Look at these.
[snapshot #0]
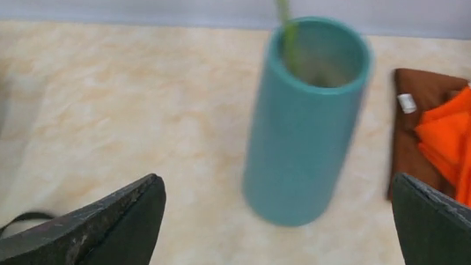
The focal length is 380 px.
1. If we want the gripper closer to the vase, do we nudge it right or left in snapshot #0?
right
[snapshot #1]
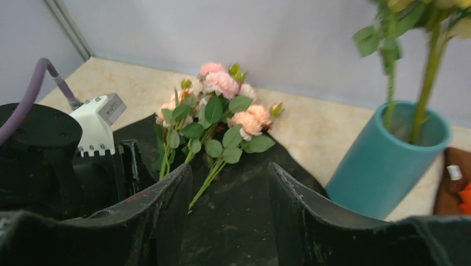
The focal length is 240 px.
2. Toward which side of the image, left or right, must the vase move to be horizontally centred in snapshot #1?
left
